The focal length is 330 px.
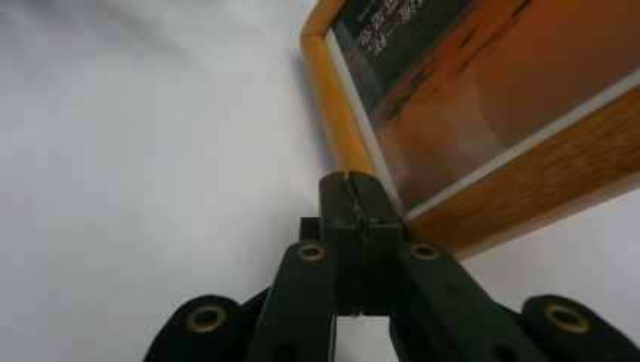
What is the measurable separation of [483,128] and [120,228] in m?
0.119

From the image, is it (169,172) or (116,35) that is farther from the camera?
(116,35)

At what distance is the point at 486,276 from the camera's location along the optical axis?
0.390 ft

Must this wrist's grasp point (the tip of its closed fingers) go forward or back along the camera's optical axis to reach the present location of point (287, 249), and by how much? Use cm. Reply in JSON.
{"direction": "back", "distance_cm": 4.3}

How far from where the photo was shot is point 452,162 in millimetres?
91

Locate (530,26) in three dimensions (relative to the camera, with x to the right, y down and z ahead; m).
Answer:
(0.050, -0.036, 0.077)

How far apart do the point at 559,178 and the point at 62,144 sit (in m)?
0.162

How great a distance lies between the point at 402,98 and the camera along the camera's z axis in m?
0.107

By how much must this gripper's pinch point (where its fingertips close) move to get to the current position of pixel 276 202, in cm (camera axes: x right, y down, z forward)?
(-2.5, 0.2, 1.2)

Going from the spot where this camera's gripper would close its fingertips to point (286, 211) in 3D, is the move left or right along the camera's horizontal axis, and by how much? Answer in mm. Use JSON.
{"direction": "left", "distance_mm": 21}

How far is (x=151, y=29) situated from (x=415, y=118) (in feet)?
0.458

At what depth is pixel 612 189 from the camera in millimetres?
67

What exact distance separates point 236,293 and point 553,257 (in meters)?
0.119

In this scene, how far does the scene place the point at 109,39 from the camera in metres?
0.155

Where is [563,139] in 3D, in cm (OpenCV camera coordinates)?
(5.2, -0.9, 7.0)

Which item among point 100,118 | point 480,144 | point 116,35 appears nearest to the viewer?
point 480,144

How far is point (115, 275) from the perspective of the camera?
0.105 metres

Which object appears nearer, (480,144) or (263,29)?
(480,144)

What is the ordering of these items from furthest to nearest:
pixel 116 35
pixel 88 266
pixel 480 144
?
pixel 116 35, pixel 88 266, pixel 480 144

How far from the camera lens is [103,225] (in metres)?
0.113

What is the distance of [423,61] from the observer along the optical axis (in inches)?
3.98

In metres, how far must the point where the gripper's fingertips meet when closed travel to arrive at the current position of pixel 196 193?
0.056

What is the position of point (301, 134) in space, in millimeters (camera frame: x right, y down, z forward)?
(-8, -20, 142)

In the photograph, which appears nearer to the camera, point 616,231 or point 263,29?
point 616,231

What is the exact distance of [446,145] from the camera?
9.3cm

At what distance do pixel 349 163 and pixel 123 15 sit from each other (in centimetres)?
14.8

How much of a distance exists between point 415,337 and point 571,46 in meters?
0.069
